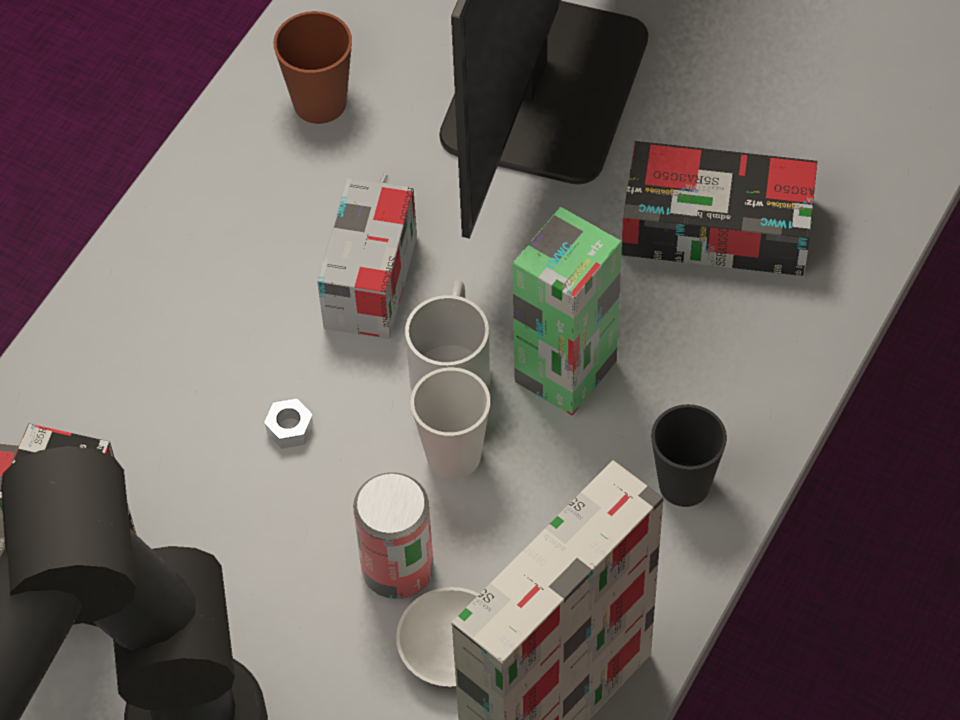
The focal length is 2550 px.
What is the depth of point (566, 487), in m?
2.354
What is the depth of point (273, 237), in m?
2.513
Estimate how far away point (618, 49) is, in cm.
261.8
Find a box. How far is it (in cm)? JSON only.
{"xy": [566, 310], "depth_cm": 225.1}
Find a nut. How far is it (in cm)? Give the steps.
Location: (283, 414)
Edge pixels: (266, 428), (312, 419)
Size in the image = √((312 - 266)² + (428 - 419)²) = 47 px
Actual size ≈ 4.3 cm
Distance from the camera = focal length · actual size / size in the image = 2550 · 4.3 / 47 = 233.3 cm
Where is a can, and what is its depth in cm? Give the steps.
Location: (394, 535)
Edge pixels: (357, 539), (430, 532)
Size in the image = √((430 - 357)² + (539 - 532)²) = 73 px
Actual size ≈ 6.4 cm
Distance from the camera = focal length · actual size / size in the image = 2550 · 6.4 / 73 = 223.6 cm
